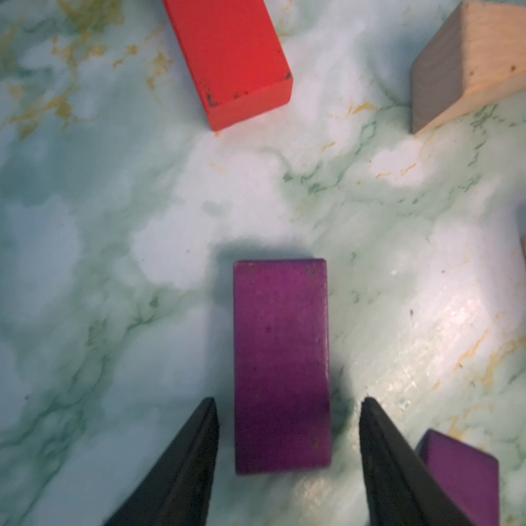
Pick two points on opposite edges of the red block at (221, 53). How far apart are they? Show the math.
Actual span ~ 2.9 cm
Opposite edges: (188, 66), (275, 33)
Apparent span = sqrt((275 - 188)**2 + (66 - 33)**2) = 93 px
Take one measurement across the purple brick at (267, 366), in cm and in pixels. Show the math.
Actual span ~ 2.9 cm
Opposite edges: (234, 367), (328, 365)
Apparent span = sqrt((328 - 234)**2 + (367 - 365)**2) = 94 px
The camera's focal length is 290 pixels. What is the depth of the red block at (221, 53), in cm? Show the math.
Distance = focal length * actual span / apparent span = 290 * 2.9 / 93 = 9.0 cm
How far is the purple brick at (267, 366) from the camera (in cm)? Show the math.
Distance = focal length * actual span / apparent span = 290 * 2.9 / 94 = 8.9 cm
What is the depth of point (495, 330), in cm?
11.0
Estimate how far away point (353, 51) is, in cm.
10.9
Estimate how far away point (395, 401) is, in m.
0.106
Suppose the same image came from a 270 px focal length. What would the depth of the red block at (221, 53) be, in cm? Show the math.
Distance = focal length * actual span / apparent span = 270 * 2.9 / 93 = 8.4 cm
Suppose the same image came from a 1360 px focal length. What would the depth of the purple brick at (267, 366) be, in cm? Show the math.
Distance = focal length * actual span / apparent span = 1360 * 2.9 / 94 = 42.0 cm
